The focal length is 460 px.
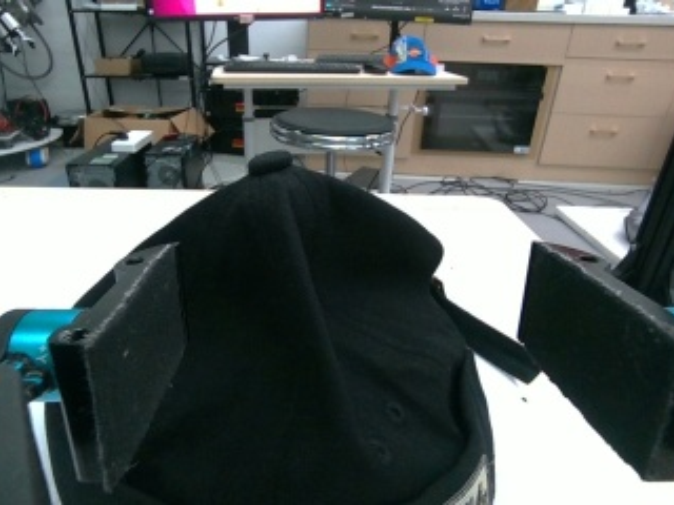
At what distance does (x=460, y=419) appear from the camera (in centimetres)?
16.1

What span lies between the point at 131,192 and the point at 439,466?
1.396 ft

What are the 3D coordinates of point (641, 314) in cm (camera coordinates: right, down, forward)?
(4.7, 1.0, 7.5)

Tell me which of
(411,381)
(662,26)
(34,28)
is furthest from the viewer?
(34,28)

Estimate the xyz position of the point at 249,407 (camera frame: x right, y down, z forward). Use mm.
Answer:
(-27, 47, 139)

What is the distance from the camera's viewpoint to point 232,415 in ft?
0.455

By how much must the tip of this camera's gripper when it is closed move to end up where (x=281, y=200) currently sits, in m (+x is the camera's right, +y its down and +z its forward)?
(-0.019, -0.023, 0.033)

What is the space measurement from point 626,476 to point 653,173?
3.142 metres

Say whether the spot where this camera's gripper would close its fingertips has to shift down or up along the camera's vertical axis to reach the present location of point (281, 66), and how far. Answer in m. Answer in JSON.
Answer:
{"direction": "up", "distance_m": 0.644}

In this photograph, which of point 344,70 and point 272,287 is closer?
point 272,287

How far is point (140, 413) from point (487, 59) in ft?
9.133

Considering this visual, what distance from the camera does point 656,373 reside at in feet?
0.237

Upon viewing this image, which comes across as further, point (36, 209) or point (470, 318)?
point (36, 209)

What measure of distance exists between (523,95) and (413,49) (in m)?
1.317

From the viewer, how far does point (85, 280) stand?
300mm

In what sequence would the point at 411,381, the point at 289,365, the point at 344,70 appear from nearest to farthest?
the point at 289,365
the point at 411,381
the point at 344,70

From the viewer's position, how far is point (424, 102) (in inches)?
102.69

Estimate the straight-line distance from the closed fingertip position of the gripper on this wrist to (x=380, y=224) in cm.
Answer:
7.8

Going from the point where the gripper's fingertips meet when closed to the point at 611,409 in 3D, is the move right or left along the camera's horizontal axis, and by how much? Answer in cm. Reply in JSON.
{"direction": "right", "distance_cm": 4.6}

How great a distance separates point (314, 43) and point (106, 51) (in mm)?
1701

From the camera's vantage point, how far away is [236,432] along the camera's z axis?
0.447 ft

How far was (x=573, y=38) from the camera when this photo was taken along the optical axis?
8.080 feet

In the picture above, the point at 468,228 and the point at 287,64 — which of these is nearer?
the point at 468,228

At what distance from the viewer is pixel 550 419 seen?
21.5 centimetres

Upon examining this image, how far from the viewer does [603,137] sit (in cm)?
268.0

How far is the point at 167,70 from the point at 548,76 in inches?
92.09

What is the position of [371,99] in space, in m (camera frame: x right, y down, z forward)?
(0.191, -0.863, 2.603)
